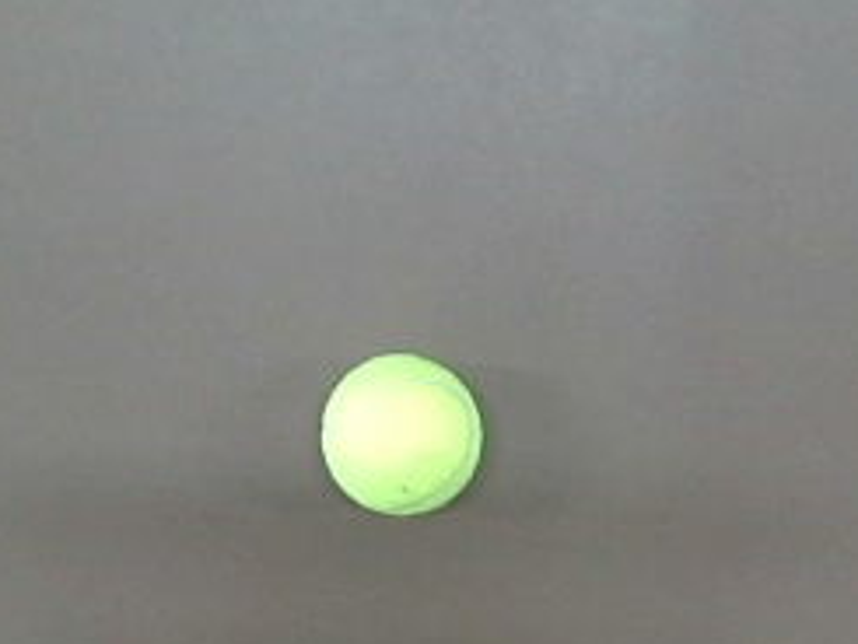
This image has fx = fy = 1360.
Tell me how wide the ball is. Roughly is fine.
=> Best guess: 7 cm.
